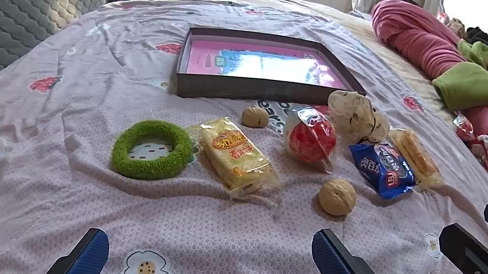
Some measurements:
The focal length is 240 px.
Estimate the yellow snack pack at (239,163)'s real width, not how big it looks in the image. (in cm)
~4.2 cm

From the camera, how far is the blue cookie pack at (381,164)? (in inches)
~8.3 in

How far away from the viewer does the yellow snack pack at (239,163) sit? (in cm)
~20.9 cm

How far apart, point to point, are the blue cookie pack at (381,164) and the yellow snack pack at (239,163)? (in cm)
~15.4 cm

